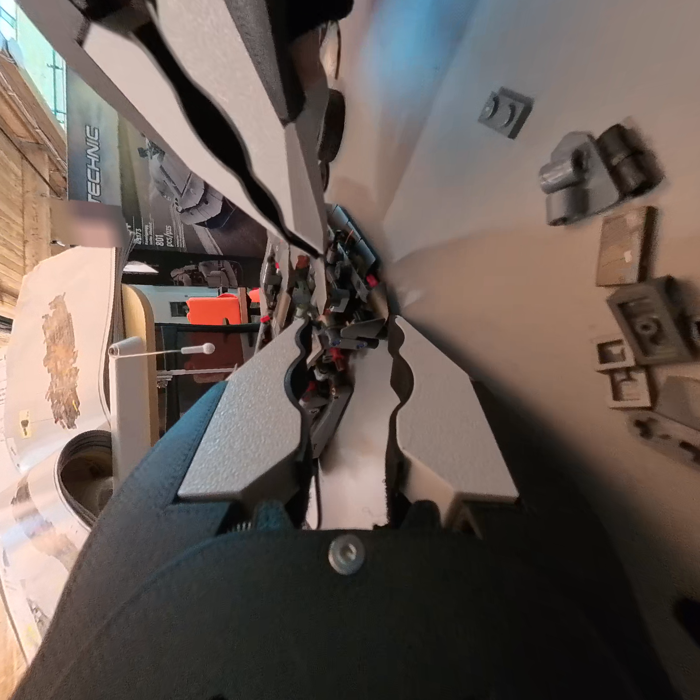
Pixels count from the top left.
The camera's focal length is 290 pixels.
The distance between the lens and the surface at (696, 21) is 5 cm.
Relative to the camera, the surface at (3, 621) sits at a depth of 323 cm.
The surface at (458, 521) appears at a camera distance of 6 cm.
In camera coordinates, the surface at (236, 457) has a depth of 7 cm.
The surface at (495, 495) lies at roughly 6 cm from the camera.
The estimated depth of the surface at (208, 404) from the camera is 8 cm.
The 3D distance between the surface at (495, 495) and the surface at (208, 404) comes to 8 cm.
